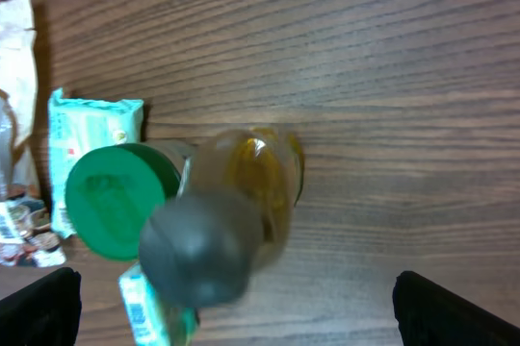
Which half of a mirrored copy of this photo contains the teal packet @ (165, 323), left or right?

right

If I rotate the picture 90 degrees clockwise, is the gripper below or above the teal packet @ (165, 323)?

below

